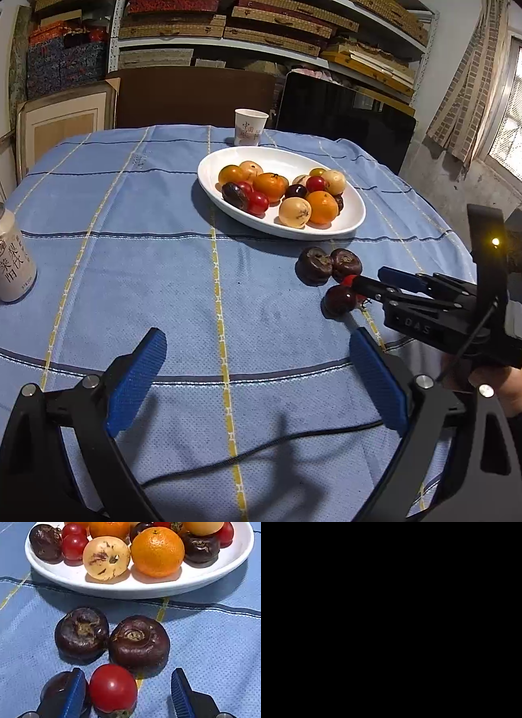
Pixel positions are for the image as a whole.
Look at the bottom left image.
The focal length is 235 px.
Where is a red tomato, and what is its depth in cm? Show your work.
Location: (113, 690)
Edge pixels: (89, 688), (137, 697)
Size in the image = √((137 − 89)² + (697 − 688)²) = 49 px
Real size ≈ 2.8 cm
Distance from the camera = focal length × real size ÷ size in the image = 235 × 2.8 ÷ 49 = 13.4 cm
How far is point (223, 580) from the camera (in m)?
0.213
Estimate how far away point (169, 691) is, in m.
0.146
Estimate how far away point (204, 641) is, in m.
0.168
